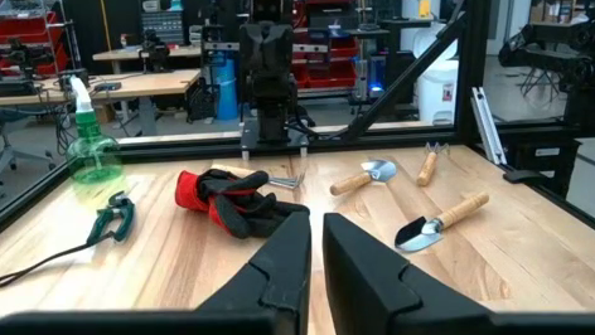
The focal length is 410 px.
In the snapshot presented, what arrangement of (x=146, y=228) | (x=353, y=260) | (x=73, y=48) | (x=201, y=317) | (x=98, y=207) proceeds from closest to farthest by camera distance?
1. (x=201, y=317)
2. (x=353, y=260)
3. (x=146, y=228)
4. (x=98, y=207)
5. (x=73, y=48)

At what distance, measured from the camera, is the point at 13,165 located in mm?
3236

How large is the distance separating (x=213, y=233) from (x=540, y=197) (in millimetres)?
438

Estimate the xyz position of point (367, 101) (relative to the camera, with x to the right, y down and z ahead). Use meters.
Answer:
(0.771, -0.734, 4.563)

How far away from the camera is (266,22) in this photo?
58.1 cm

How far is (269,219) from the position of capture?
47.7cm

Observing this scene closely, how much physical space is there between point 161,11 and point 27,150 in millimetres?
2150

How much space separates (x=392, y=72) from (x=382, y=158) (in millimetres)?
3589

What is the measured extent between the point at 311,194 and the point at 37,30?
475.8 cm

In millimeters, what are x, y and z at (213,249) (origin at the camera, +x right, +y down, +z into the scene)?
(-95, 93, 458)

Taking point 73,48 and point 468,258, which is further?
point 73,48

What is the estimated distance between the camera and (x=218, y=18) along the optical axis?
4579 mm

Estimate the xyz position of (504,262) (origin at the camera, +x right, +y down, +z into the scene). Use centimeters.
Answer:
(21.1, 9.7, 42.3)

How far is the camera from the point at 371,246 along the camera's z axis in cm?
8.3

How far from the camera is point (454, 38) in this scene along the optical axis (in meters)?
0.727

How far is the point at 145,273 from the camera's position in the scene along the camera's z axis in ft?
1.371

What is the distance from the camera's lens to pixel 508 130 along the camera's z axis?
794 millimetres

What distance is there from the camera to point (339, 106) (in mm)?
4735

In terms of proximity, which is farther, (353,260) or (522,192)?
(522,192)

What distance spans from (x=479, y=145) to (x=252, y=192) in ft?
1.550

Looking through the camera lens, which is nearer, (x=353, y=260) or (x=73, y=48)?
(x=353, y=260)

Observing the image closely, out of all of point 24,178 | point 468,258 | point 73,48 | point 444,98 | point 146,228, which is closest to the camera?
point 468,258

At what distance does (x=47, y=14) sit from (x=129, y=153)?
448.4 cm
